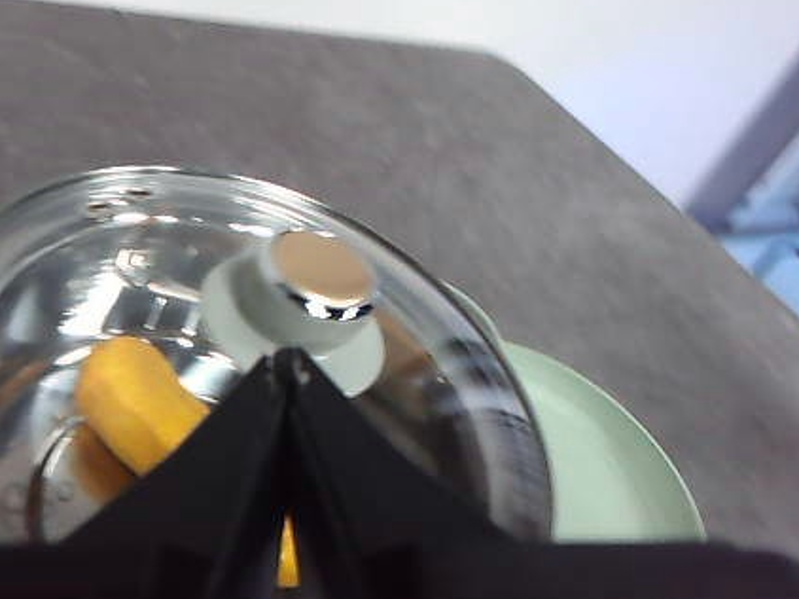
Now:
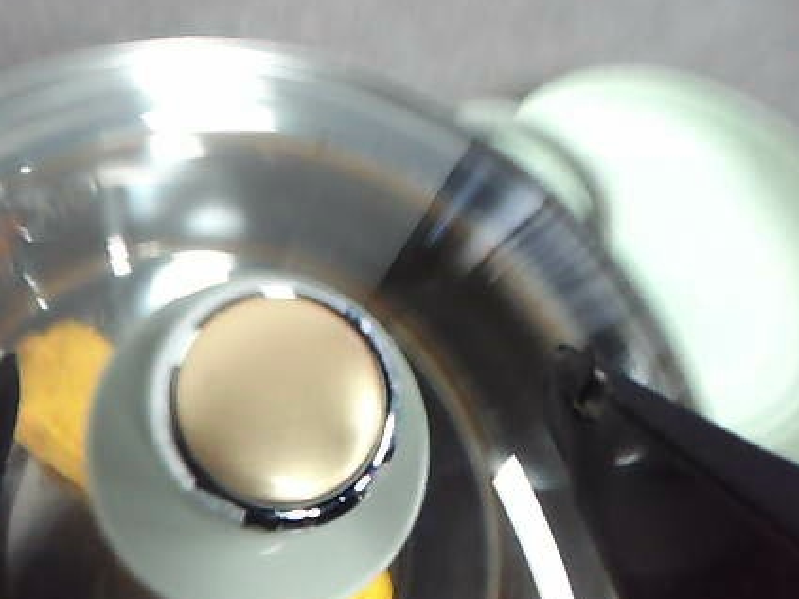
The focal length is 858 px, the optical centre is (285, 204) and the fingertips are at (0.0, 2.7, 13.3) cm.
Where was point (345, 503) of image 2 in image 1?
[343, 315]
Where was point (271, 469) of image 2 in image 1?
[311, 290]
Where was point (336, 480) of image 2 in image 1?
[340, 303]
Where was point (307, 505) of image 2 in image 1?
[324, 306]
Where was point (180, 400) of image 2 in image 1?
[274, 251]
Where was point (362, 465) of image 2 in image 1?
[353, 303]
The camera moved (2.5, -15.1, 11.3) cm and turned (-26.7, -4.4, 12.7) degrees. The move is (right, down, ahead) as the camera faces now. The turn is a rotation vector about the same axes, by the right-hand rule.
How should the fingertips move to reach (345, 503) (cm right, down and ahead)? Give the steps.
Match in image 1: (343, 315)
Lens distortion: small
Corrected for the turn = (343, 315) rotated by (26.7, 4.4, -12.7) degrees = (393, -119)
Shift in y = -119 - 503 = -622 px
Pixels from centre = -119 - 204 = -323 px
Depth = (focal length * move down - pixels from centre * move ahead) / shift = (858 * (-15.1) - (-323) * 11.3) / (-622) = (-12955.8 - (-3649.9)) / (-622) = -9305.9 / (-622) = 15.0 cm
Right of the camera = (x - centre x) * depth / focal length = (345 - 285) * 15.0 / 858 = 1.0 cm
Down from the camera = (y - centre y) * depth / focal length = (503 - 204) * 15.0 / 858 = 5.2 cm
Offset = (right, down, depth) - fingertips = (1.0, 5.2, 15.0) - (0.0, 2.7, 13.3) = (1.0, 2.5, 1.7) cm
If I closed now, would that point be between the fingertips? no
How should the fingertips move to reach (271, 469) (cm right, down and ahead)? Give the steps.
Match in image 1: (311, 290)
Lens distortion: small
Corrected for the turn = (311, 290) rotated by (26.7, 4.4, -12.7) degrees = (354, -139)
Shift in y = -139 - 469 = -608 px
Pixels from centre = -139 - 204 = -343 px
Depth = (focal length * move down - pixels from centre * move ahead) / shift = (858 * (-15.1) - (-343) * 11.3) / (-608) = (-12955.8 - (-3875.9)) / (-608) = -9079.9 / (-608) = 14.9 cm
Right of the camera = (x - centre x) * depth / focal length = (271 - 285) * 14.9 / 858 = -0.2 cm
Down from the camera = (y - centre y) * depth / focal length = (469 - 204) * 14.9 / 858 = 4.6 cm
Offset = (right, down, depth) - fingertips = (-0.2, 4.6, 14.9) - (0.0, 2.7, 13.3) = (-0.2, 1.9, 1.6) cm
If I closed now, would that point be between the fingertips? no
